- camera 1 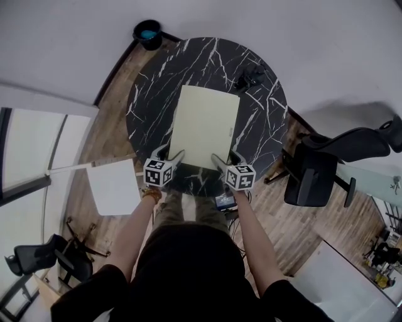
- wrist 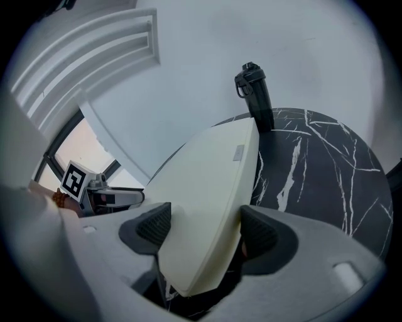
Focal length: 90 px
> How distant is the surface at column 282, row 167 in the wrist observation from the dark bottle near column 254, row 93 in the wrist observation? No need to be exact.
around 20 centimeters
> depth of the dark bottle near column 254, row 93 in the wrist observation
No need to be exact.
around 21 centimeters
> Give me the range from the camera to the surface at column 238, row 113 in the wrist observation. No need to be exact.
around 68 centimeters
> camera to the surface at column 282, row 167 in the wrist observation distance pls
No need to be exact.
around 17 centimeters
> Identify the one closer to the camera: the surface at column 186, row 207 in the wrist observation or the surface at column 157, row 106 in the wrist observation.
the surface at column 186, row 207 in the wrist observation
